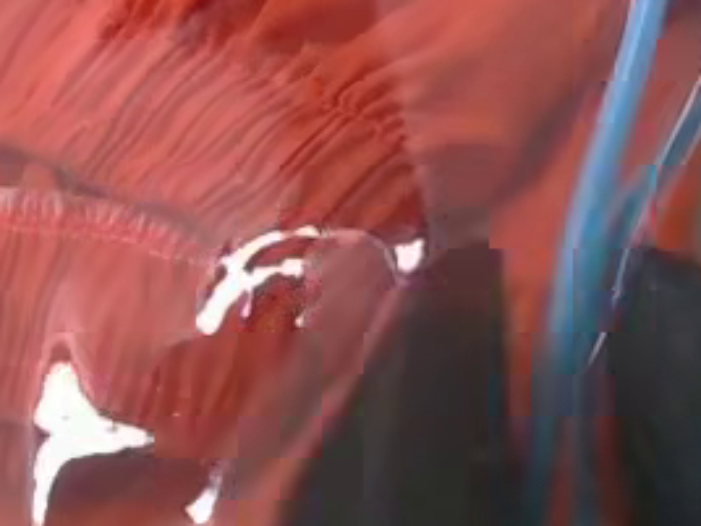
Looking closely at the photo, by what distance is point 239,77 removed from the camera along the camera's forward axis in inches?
5.24

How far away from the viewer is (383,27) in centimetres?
12.8

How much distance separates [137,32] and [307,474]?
3.43 inches

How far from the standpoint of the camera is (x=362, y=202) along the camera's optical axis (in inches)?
4.67

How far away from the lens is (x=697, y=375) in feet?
0.228

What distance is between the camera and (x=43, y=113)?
14.6 centimetres

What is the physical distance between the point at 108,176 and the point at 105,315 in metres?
0.019

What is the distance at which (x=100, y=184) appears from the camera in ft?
0.452

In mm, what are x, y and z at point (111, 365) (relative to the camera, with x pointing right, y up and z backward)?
(-28, -12, -128)

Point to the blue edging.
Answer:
(610, 129)

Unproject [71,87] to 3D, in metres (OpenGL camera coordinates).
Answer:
(-0.037, 0.024, -0.144)

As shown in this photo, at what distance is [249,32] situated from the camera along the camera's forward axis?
0.443 ft

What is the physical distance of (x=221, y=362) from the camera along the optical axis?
122 millimetres

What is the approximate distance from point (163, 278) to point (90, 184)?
20mm

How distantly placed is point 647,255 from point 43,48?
0.099 meters
